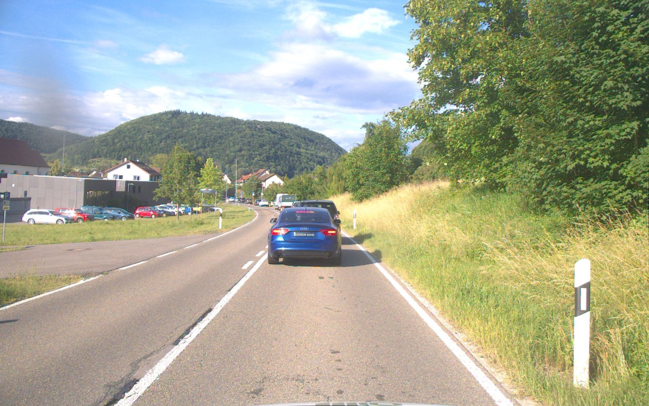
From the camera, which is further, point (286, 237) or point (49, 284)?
point (286, 237)

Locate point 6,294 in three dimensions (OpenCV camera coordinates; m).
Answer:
(-4.87, 1.36, 8.21)

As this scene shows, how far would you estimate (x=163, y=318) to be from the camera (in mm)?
7038

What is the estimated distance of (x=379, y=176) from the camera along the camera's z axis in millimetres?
51540

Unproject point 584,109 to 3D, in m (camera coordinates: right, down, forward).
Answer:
(6.74, -2.29, 14.44)

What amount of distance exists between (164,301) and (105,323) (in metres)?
1.55

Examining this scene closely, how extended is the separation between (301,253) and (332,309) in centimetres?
485

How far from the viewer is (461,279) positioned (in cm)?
976

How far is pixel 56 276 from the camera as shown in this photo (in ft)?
37.8

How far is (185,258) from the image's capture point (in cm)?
1471

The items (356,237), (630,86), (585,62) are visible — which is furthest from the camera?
(356,237)

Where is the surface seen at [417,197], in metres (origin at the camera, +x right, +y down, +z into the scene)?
(6.10, -0.17, 38.12)

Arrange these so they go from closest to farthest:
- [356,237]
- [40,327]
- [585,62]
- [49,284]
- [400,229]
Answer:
[40,327] < [49,284] < [585,62] < [400,229] < [356,237]

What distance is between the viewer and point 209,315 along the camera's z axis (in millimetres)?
7323

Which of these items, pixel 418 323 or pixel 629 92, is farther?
pixel 629 92

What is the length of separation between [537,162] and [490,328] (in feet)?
33.0

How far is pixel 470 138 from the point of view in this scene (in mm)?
21142

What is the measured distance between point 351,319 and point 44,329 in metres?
3.74

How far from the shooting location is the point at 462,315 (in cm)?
713

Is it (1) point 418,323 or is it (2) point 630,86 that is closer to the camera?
(1) point 418,323

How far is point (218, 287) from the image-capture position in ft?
31.9

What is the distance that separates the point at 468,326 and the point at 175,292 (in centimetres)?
487

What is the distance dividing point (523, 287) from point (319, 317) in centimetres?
317
